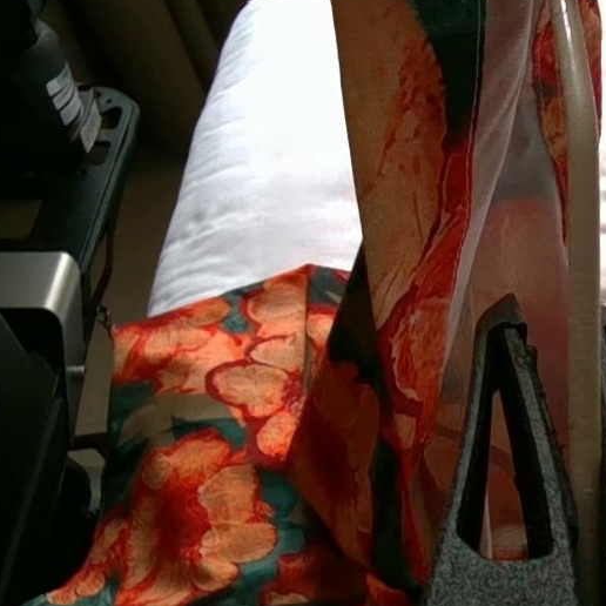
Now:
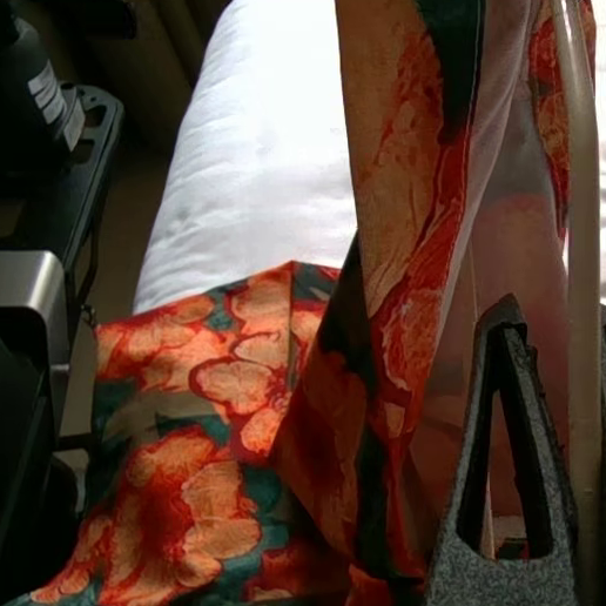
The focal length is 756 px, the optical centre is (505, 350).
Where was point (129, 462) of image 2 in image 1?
[145, 464]
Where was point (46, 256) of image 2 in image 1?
[62, 257]
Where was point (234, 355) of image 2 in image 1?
[249, 358]
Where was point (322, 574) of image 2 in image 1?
[338, 581]
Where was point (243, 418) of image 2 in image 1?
[259, 421]
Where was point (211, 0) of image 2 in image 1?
[226, 2]
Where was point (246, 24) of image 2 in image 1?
[258, 28]
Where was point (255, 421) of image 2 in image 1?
[271, 424]
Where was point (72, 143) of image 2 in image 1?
[88, 145]
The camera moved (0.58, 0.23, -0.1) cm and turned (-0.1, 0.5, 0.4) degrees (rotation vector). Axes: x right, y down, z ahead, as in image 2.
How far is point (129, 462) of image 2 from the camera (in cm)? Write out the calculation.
Same point in image 1: (145, 464)
Lens distortion: small
Corrected for the turn = (145, 464) rotated by (0.1, -0.5, -0.4) degrees = (138, 466)
Disparity in x = 138 - 129 = 9 px, too small to triangulate
Depth by eye ~ 41.4 cm
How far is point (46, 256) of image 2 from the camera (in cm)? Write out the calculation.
Same point in image 1: (62, 257)
Lens distortion: small
Corrected for the turn = (62, 257) rotated by (0.1, -0.5, -0.4) degrees = (52, 258)
Disparity in x = 52 - 46 = 6 px, too small to triangulate
Depth by eye ~ 52.1 cm
